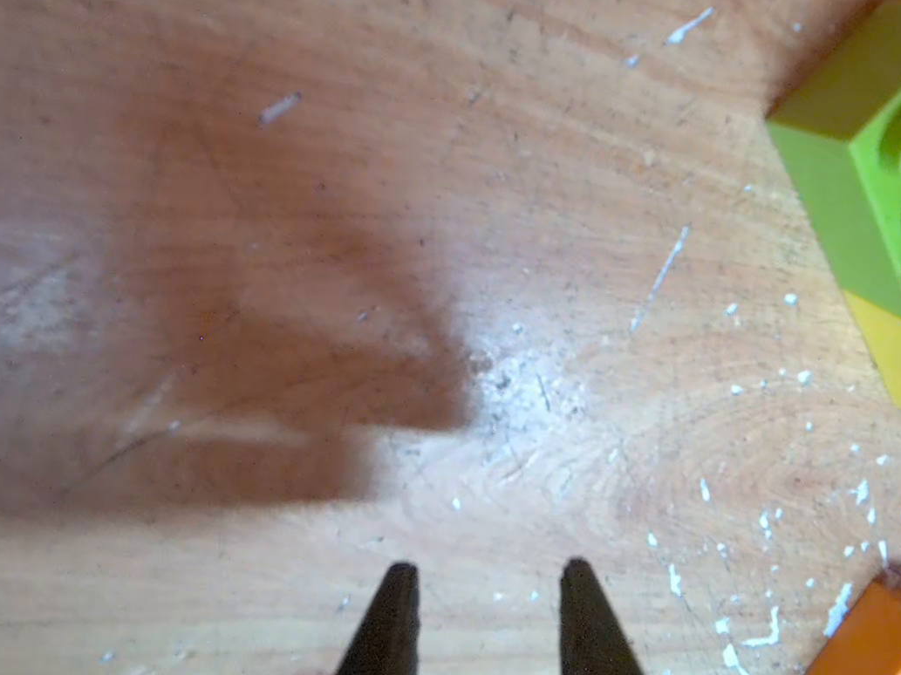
Prompt: Compared with the spot now at the image centre, does the lime brick at (900, 133) slip out of the picture later or earlier when the camera turns left?
Response: earlier

Prompt: Compared with the lime brick at (900, 133), does the orange brick at (894, 657) need the focus ring turned more toward minimum focus?
Response: no

Prompt: Advising a photographer using on-camera flash on two matching objects: which risks being underexposed, the orange brick at (894, 657) or the lime brick at (900, 133)?
Response: the orange brick

Prompt: With sorted(objs, key=lambda o: -o.x), would the orange brick at (894, 657) appear after or before a detection at the image's centre column?
Response: before

